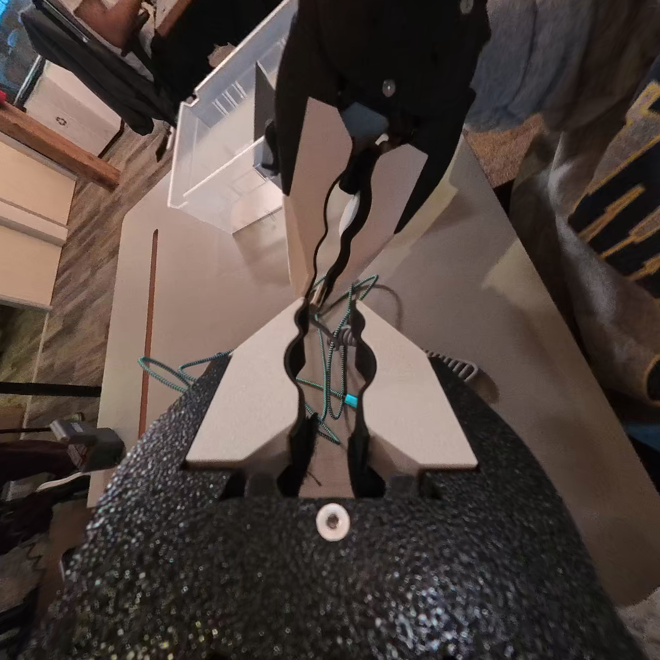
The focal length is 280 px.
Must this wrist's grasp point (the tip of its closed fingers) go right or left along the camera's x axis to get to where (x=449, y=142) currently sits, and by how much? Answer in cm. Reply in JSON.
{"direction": "right", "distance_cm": 6.0}

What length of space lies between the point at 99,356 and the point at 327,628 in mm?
2937

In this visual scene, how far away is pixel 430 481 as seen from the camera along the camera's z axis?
0.202ft

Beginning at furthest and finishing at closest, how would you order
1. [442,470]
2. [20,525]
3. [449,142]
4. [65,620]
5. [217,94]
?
1. [20,525]
2. [217,94]
3. [449,142]
4. [442,470]
5. [65,620]

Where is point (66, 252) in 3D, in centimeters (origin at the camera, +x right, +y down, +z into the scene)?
(-329.1, -97.3, 345.9)

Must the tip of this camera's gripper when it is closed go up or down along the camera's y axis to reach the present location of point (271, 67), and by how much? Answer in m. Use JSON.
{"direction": "up", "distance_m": 0.376}

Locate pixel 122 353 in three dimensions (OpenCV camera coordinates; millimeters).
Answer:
(-430, 49, 573)

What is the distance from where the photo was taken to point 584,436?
0.19 m

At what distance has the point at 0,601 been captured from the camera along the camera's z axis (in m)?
2.13

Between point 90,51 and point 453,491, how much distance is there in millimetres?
2063

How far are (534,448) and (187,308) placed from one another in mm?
506

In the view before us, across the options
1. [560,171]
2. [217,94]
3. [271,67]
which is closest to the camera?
[560,171]

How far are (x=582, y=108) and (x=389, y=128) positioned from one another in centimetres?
25.3

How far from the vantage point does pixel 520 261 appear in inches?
9.41

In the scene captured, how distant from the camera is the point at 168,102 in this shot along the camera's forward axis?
5.402 feet

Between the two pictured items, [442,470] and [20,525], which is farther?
[20,525]

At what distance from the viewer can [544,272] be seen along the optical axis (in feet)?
0.95

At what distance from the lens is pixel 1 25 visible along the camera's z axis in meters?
3.32

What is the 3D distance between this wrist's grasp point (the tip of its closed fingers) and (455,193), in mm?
223

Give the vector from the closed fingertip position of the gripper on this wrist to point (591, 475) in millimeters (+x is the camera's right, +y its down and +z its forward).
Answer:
(176, 113, 35)

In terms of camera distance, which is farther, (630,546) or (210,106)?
(210,106)

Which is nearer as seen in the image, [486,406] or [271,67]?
[486,406]

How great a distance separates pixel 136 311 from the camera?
583mm

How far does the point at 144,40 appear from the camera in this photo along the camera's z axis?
4.683 ft

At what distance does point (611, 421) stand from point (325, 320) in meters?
0.25

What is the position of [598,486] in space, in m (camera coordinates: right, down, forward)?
(0.178, 0.104, 0.184)

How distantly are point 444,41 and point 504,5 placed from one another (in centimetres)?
13.6
